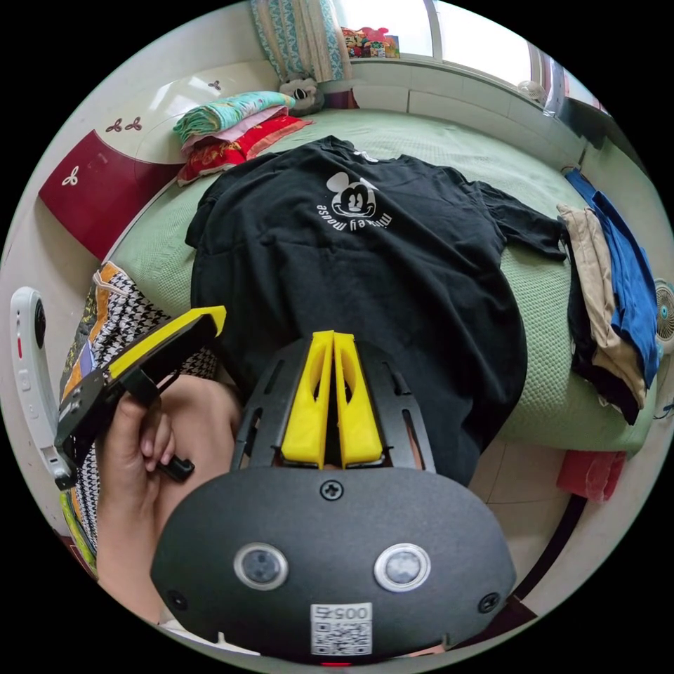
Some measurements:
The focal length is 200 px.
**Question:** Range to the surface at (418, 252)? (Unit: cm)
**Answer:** Approximately 24 cm

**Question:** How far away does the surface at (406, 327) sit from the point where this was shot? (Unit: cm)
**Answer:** Approximately 21 cm

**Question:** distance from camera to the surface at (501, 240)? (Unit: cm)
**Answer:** Approximately 23 cm

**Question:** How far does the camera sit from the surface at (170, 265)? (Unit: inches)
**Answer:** Approximately 13 in

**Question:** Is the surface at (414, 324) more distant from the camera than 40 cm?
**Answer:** No

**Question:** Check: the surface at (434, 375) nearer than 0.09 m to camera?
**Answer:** No

